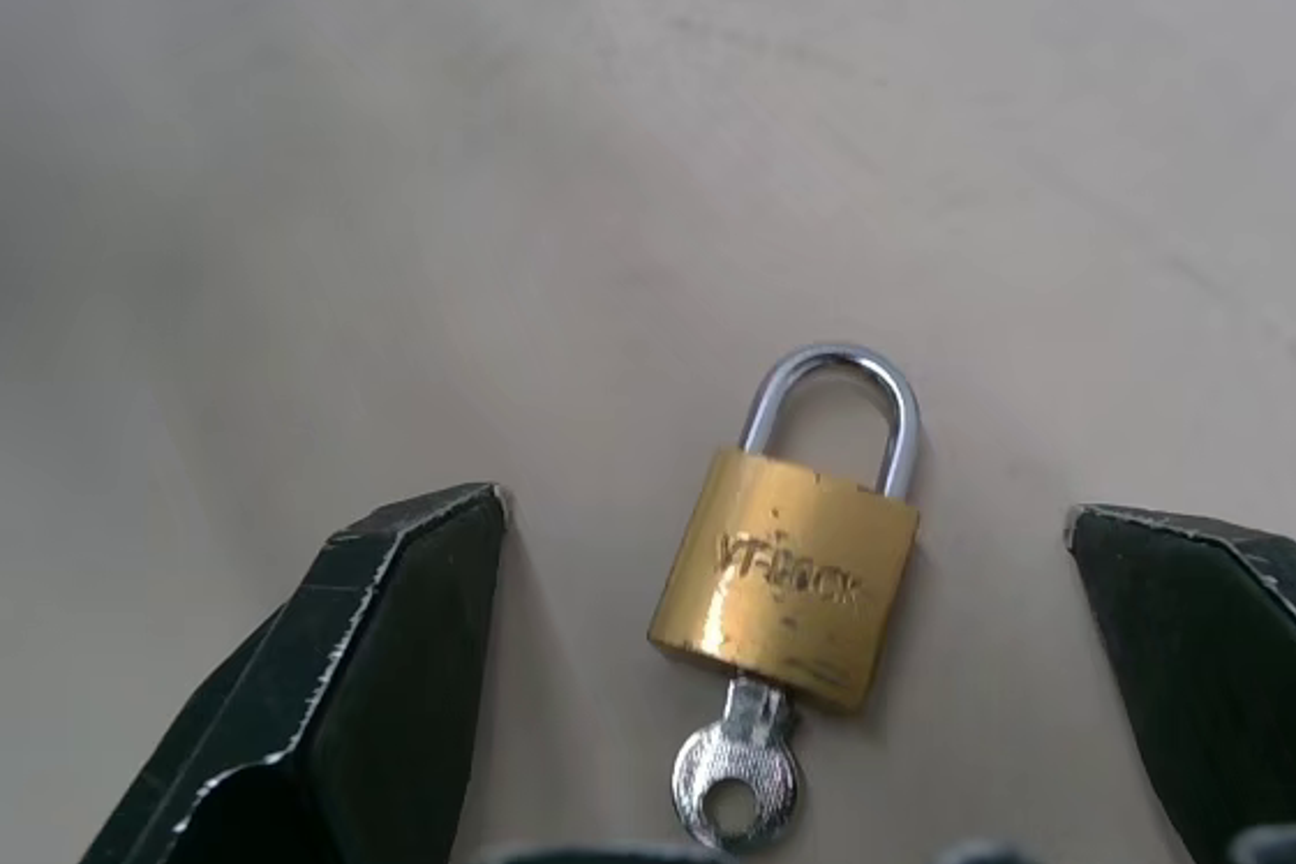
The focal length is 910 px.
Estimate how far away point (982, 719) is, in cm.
9.6
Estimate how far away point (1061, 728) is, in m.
0.096
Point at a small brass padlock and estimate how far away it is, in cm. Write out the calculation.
Pixel: (793, 555)
Edges: (693, 833), (873, 355)
Size in pixels = sqrt((873 - 693)^2 + (833 - 355)^2) = 511 px
Actual size ≈ 5.7 cm
Depth = focal length * actual size / size in pixels = 910 * 5.7 / 511 = 10.2 cm
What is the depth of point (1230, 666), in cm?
7.3
